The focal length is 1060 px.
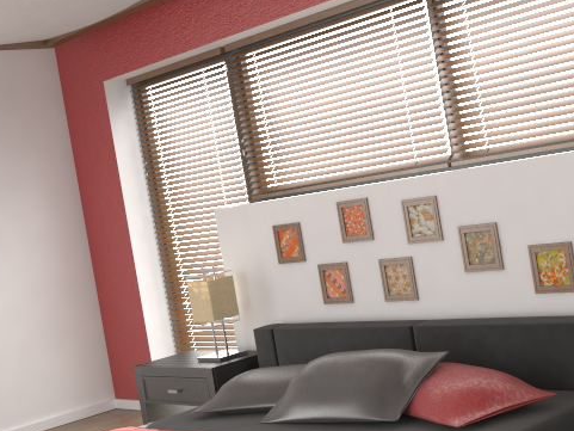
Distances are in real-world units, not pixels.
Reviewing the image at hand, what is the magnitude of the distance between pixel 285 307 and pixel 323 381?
1297 millimetres

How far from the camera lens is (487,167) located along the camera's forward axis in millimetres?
4441

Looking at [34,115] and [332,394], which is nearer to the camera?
[332,394]

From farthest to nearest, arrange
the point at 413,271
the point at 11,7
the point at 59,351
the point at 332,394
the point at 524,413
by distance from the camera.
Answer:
the point at 59,351, the point at 11,7, the point at 413,271, the point at 332,394, the point at 524,413

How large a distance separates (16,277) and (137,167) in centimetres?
103

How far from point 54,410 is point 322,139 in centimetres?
263

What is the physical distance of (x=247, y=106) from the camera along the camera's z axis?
597cm

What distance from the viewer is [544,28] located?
177 inches

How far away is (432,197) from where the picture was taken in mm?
4663

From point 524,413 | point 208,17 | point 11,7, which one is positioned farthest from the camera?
point 208,17

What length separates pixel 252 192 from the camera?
6.02m

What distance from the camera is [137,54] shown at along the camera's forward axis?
248 inches

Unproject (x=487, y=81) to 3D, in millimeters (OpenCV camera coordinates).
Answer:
(898, -600, 4790)

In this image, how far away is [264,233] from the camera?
5525mm

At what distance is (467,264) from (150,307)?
2683 mm

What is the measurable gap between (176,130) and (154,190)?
49cm

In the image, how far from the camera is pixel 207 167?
20.6 feet

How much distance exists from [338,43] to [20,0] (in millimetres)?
1570

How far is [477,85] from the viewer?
483 cm

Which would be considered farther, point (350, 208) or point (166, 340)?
point (166, 340)

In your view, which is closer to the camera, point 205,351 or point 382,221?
point 382,221

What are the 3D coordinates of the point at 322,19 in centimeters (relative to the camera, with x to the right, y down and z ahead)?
(18, -100, 543)

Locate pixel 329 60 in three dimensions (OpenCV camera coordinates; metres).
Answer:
(0.22, -0.79, 5.39)
